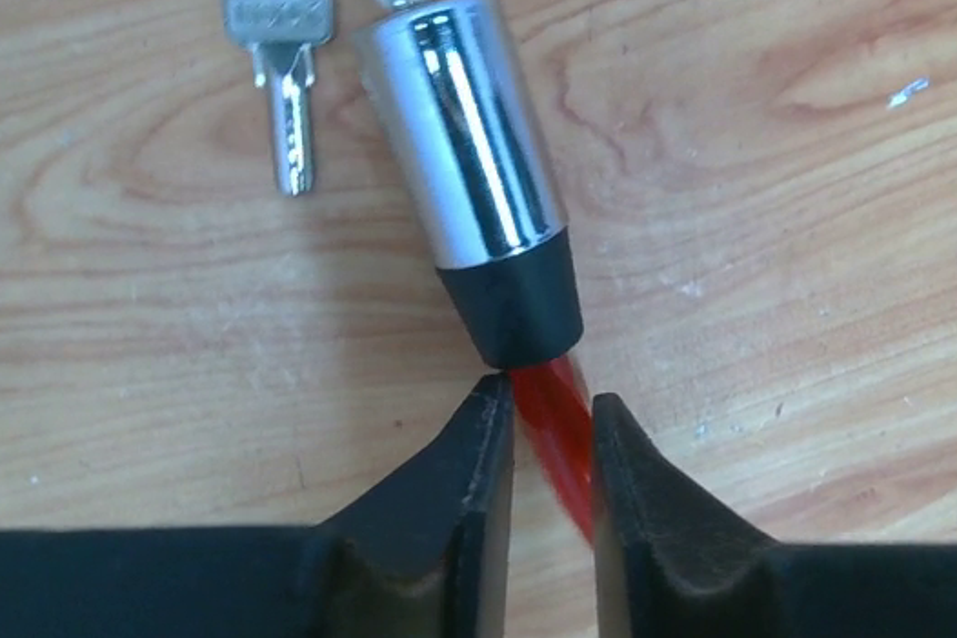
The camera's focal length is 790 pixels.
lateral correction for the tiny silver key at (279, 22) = Left.
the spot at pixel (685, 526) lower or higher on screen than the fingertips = Lower.
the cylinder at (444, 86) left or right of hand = Left.
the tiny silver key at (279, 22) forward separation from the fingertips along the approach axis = 40 millimeters.
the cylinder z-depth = 120 millimeters.
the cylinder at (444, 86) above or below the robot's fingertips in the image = Above.
